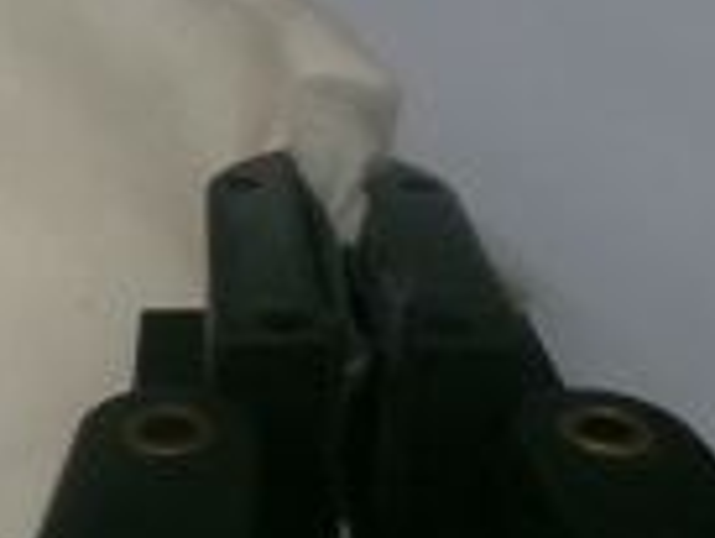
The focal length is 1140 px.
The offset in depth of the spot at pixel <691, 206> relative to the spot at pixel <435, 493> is 9.7 cm.
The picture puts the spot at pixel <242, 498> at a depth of 6.7 cm.
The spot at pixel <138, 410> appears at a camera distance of 7.4 cm.
